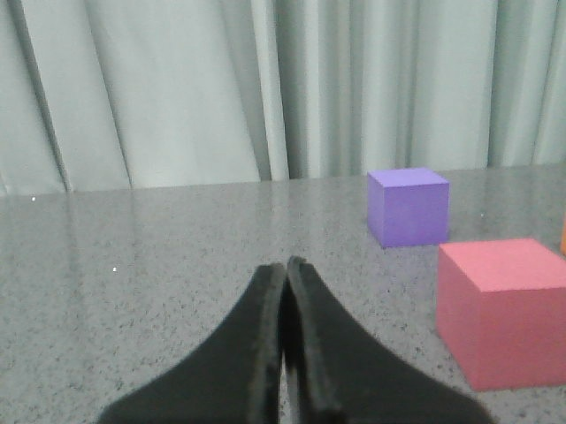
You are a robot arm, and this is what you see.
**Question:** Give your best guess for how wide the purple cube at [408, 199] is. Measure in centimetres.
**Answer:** 7.8 cm.

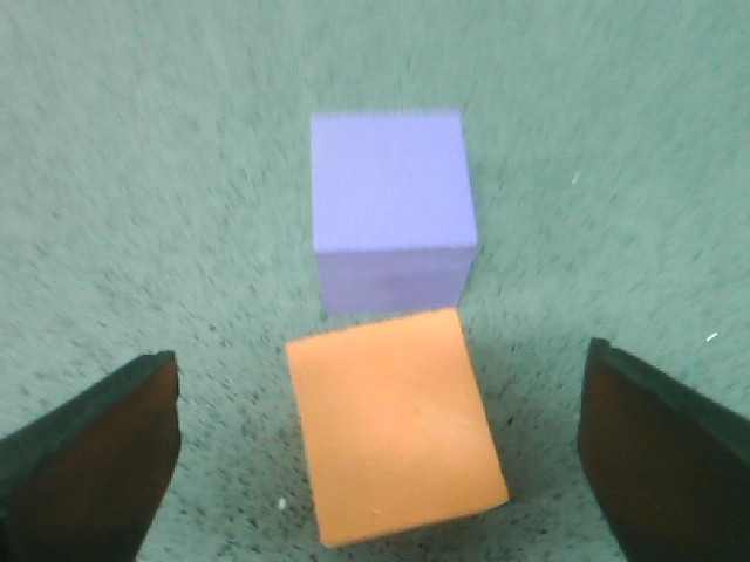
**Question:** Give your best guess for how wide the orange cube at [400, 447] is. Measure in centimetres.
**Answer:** 5.6 cm.

